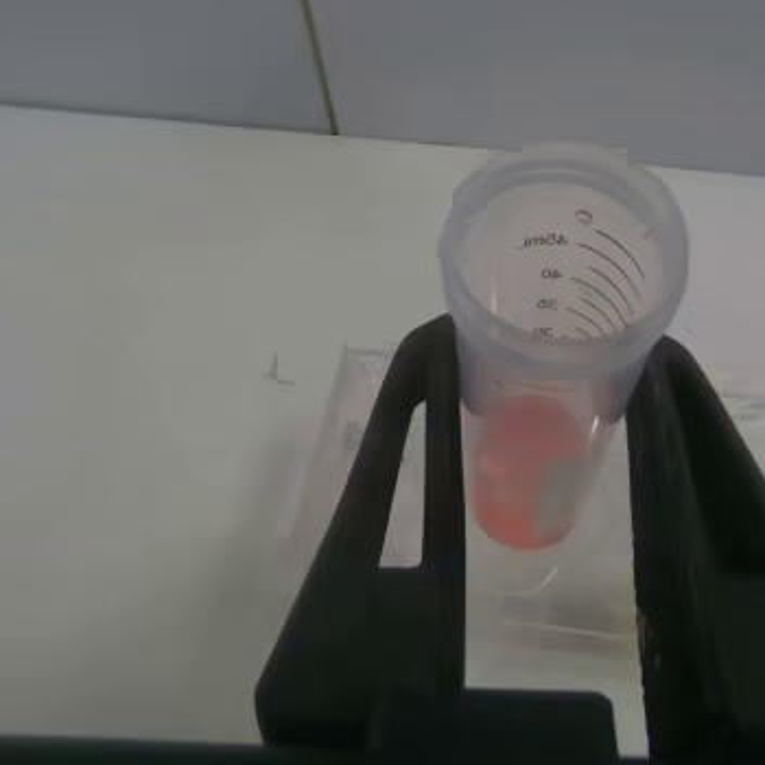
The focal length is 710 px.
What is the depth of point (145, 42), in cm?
36.1
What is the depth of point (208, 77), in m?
0.373
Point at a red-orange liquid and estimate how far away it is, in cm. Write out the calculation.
Pixel: (534, 446)
Edge pixels: (477, 460), (573, 481)
Size in the image = √((573 - 477)² + (481 - 460)²) = 98 px
Actual size ≈ 1.8 cm
Depth = focal length · actual size / size in the image = 710 · 1.8 / 98 = 13.0 cm
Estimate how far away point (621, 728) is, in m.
0.241
